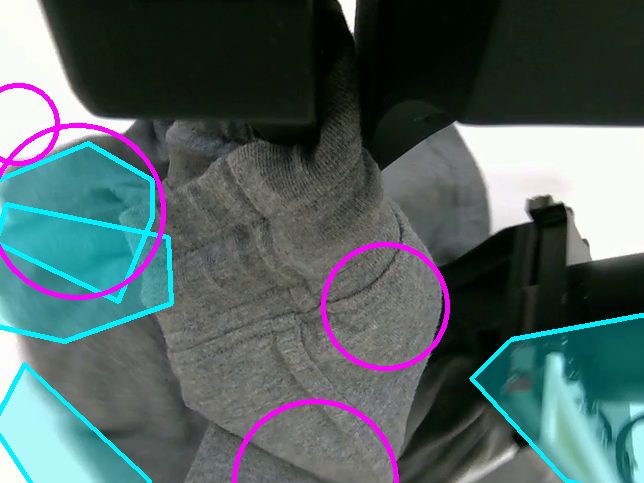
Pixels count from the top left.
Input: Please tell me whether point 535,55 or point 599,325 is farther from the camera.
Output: point 599,325
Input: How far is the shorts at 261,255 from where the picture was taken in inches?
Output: about 4.4 inches
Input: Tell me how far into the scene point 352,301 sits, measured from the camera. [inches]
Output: about 4.3 inches
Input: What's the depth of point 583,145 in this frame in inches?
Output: about 12.4 inches
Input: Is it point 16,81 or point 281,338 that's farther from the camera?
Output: point 16,81
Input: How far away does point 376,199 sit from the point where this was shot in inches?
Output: about 4.0 inches
